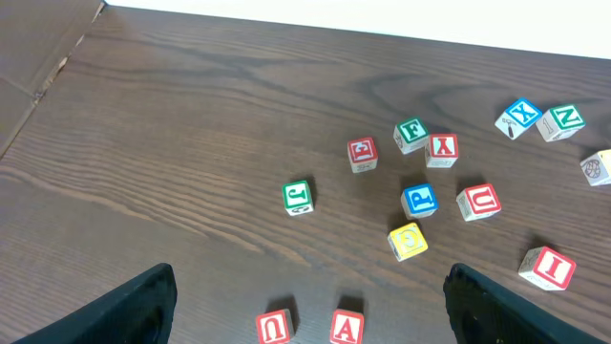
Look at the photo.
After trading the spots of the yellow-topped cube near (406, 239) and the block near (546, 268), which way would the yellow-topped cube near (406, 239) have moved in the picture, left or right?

right

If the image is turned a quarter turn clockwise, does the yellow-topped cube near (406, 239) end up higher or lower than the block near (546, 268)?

higher

